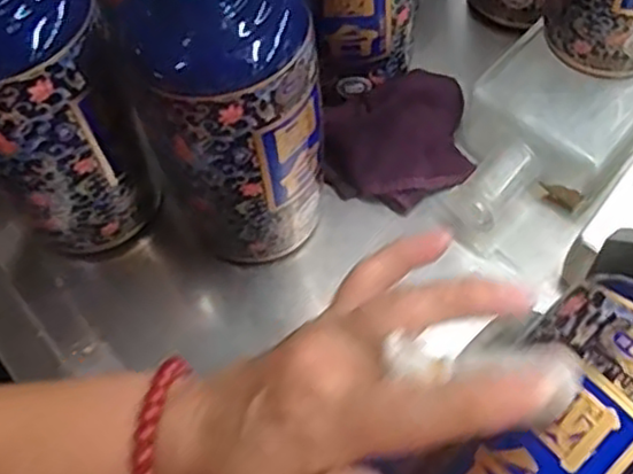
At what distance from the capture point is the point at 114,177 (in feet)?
1.295

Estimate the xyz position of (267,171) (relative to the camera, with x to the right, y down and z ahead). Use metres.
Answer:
(-0.022, -0.031, 0.357)

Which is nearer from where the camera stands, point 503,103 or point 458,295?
point 458,295

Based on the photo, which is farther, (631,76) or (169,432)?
(631,76)

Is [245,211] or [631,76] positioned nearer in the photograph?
[245,211]

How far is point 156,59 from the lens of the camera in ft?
1.069

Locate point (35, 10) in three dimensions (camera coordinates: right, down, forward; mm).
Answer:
(-116, -95, 322)

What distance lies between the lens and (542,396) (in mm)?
231

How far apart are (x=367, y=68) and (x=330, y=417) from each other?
238mm

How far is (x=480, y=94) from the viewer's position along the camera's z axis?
43.2cm

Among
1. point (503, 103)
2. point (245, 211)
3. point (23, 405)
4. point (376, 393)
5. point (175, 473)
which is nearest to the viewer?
point (376, 393)

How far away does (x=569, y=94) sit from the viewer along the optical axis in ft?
1.395

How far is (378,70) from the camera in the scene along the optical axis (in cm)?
44.2

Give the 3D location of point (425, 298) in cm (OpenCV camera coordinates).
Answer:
(4.0, 2.2, 27.6)

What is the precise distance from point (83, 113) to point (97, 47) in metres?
0.030

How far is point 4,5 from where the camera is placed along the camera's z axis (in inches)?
12.50

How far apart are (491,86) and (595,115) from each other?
2.42 inches

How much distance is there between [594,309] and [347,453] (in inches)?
3.87

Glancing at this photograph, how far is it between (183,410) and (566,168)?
0.257 meters

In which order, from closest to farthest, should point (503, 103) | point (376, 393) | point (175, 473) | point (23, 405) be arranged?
1. point (376, 393)
2. point (175, 473)
3. point (23, 405)
4. point (503, 103)

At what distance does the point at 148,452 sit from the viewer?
0.301 meters

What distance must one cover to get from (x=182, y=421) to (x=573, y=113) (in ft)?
0.874

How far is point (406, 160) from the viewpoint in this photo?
447mm
